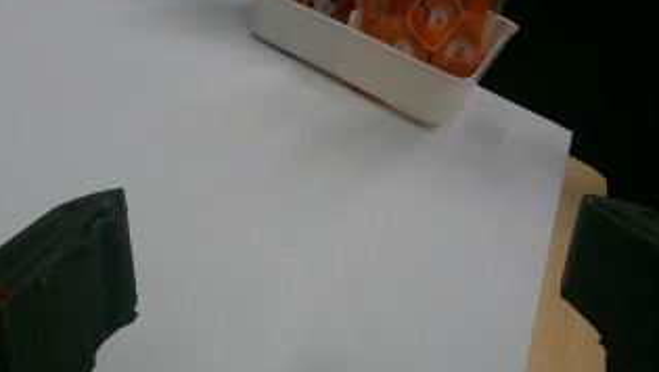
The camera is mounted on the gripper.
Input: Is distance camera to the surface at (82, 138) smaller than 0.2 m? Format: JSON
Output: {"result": false}
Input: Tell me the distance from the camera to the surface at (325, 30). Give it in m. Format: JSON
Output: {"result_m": 0.405}
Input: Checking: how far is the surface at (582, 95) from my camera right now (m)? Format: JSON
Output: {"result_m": 0.760}
